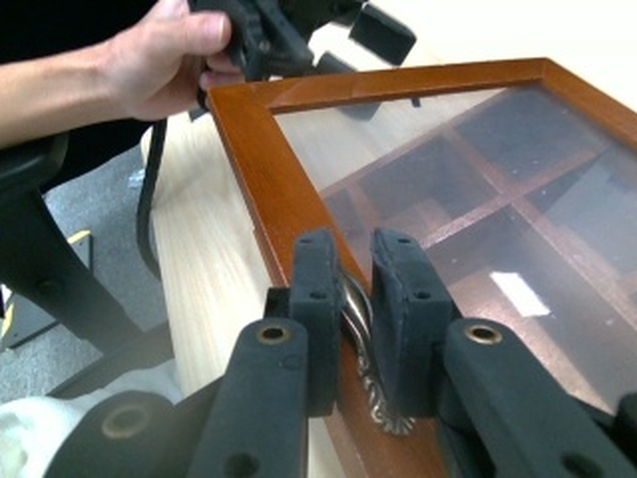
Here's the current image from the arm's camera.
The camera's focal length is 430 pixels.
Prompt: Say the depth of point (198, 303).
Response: Around 31.2cm.

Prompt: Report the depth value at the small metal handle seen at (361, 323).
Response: Approximately 10.2cm.

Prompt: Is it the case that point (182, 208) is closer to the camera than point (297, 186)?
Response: no

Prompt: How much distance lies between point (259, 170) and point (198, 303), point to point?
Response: Around 17.1cm, point to point.

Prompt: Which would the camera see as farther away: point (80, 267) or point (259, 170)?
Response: The more distant is point (80, 267).

